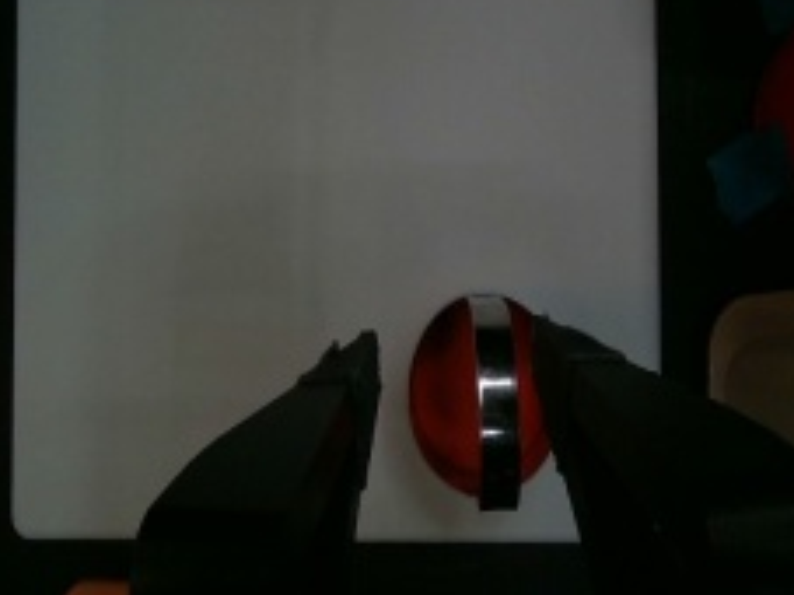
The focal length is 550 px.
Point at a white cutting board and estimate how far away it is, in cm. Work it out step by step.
Position in the image: (278, 103)
Edges: (19, 189), (655, 189)
Size in the image = 655 - 19 = 636 px
True size: about 26.8 cm
Depth = focal length * true size / size in the image = 550 * 26.8 / 636 = 23.2 cm
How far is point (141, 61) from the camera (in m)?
0.229
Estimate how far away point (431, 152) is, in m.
0.229
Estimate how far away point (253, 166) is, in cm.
22.9
